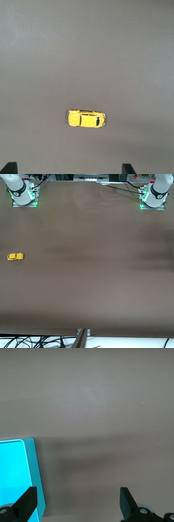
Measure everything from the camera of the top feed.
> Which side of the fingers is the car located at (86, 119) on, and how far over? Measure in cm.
Right 2.4 cm.
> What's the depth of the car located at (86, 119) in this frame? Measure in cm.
50.1 cm.
